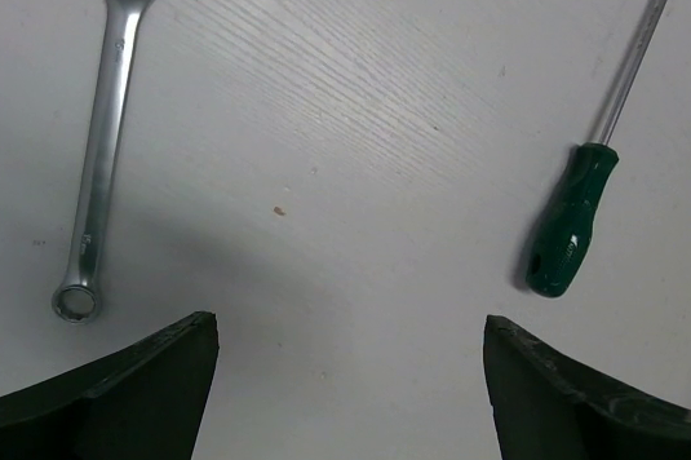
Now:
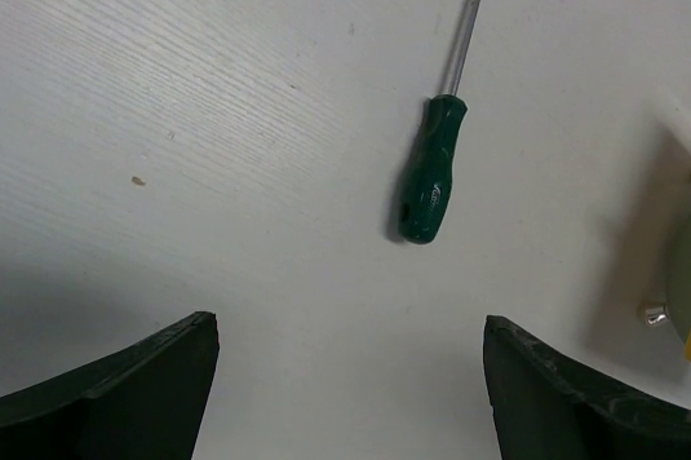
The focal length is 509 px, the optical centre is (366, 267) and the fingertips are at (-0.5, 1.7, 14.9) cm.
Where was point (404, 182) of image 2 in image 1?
[538, 230]
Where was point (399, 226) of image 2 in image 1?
[527, 277]
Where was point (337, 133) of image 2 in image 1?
[474, 176]
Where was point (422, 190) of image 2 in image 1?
[557, 242]
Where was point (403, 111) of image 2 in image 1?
[546, 157]
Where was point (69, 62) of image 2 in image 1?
[233, 100]
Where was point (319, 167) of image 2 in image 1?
[451, 208]
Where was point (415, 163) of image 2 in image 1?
[553, 213]
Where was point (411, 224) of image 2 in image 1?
[540, 276]
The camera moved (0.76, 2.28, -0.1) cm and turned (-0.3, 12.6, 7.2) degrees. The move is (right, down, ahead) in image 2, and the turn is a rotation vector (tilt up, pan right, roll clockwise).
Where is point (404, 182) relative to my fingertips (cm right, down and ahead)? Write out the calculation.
Match in image 1: (538, 230)
Lens distortion: small
Corrected for the turn = (538, 230) rotated by (0.3, -12.6, -7.2) degrees = (415, 216)
Disparity in y = 216 - 182 = 34 px
Pixels from centre = 216 - 267 = -51 px
Depth = (focal length × move down - pixels from centre × move ahead) / disparity = (509 × 2.28 - (-51) × (-0.1)) / 34 = (1160.52 - 5.1) / 34 = 1155.42 / 34 = 34.0 cm
Right of the camera = (x - centre x) × depth / focal length = (404 - 366) × 34.0 / 509 = 2.5 cm
Down from the camera = (y - centre y) × depth / focal length = (182 - 267) × 34.0 / 509 = -5.7 cm
From the fingertips = (right, down, depth) - fingertips = (2.5, -5.7, 34.0) - (-0.5, 1.7, 14.9) = (3.0, -7.4, 19.1) cm
Is that point where the fingertips would close? no
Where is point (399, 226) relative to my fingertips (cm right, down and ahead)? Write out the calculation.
Match in image 1: (527, 277)
Lens distortion: small
Corrected for the turn = (527, 277) rotated by (0.3, -12.6, -7.2) degrees = (410, 261)
Disparity in y = 261 - 226 = 35 px
Pixels from centre = 261 - 267 = -6 px
Depth = (focal length × move down - pixels from centre × move ahead) / disparity = (509 × 2.28 - (-6) × (-0.1)) / 35 = (1160.52 - 0.6) / 35 = 1159.92 / 35 = 33.1 cm
Right of the camera = (x - centre x) × depth / focal length = (399 - 366) × 33.1 / 509 = 2.1 cm
Down from the camera = (y - centre y) × depth / focal length = (226 - 267) × 33.1 / 509 = -2.7 cm
From the fingertips = (right, down, depth) - fingertips = (2.1, -2.7, 33.1) - (-0.5, 1.7, 14.9) = (2.6, -4.4, 18.2) cm
Is that point where the fingertips would close? no
